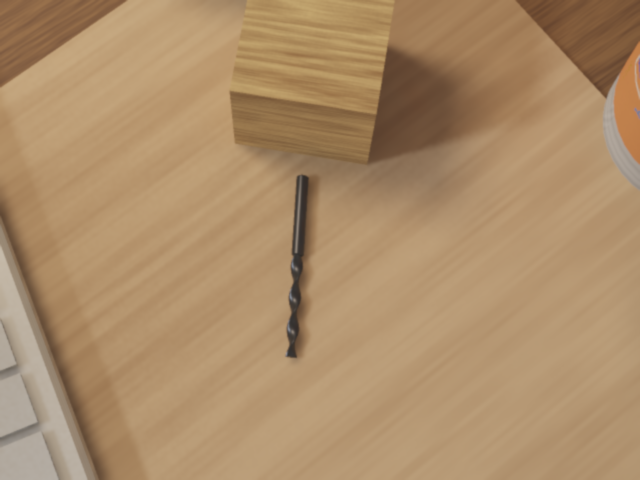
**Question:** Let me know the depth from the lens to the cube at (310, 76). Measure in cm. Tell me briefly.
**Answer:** Depth: 38.0 cm.

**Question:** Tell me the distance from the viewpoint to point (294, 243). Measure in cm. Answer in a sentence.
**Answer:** Its depth is about 40.8 cm.

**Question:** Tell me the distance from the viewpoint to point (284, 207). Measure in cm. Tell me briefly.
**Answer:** Somewhere near 41.5 cm.

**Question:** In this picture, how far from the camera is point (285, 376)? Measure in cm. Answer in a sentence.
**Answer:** I'd say 39.9 cm.

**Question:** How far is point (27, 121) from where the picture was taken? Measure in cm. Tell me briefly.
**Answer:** Looks like 42.1 cm.

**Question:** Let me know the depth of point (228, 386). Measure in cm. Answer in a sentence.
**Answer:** It's about 39.8 cm away.

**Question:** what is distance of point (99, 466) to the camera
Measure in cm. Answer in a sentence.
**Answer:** It's 38.9 cm away.

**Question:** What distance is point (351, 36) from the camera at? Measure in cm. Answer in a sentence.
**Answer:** It's about 38.4 cm away.

